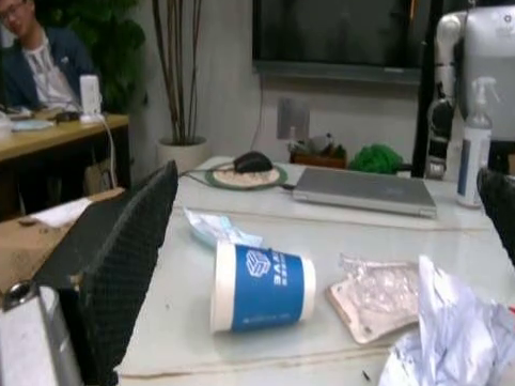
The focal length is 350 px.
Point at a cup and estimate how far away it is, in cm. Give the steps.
Position in the image: (262, 284)
Edges: (212, 286), (315, 294)
Size in pixels = √((315 − 212)² + (294 − 286)²) = 103 px
Physical size ≈ 12.1 cm
Distance from the camera = focal length × physical size / size in pixels = 350 × 12.1 / 103 = 41.1 cm
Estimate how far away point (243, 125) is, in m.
2.785
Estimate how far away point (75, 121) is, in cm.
163.4
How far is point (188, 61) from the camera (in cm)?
274.2
